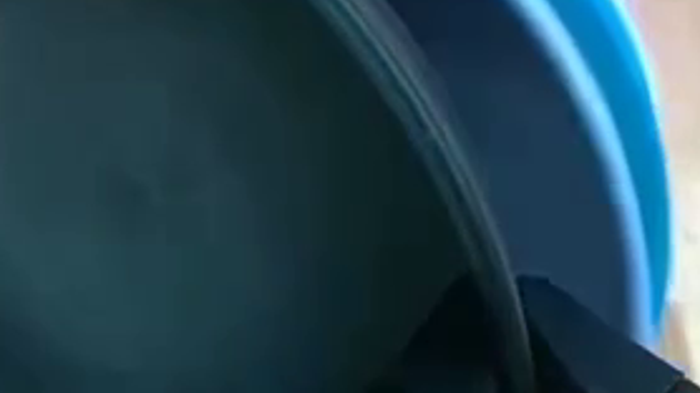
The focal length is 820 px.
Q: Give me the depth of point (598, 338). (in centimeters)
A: Somewhere near 8.4 centimeters.
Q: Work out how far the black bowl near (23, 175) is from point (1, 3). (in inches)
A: My estimate is 1.1 inches.
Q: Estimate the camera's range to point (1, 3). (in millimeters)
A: The depth is 124 millimeters.
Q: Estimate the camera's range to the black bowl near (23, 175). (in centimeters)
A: About 13.6 centimeters from the camera.
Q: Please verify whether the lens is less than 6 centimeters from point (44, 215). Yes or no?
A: No
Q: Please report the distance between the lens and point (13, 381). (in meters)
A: The camera is 0.148 meters from point (13, 381).
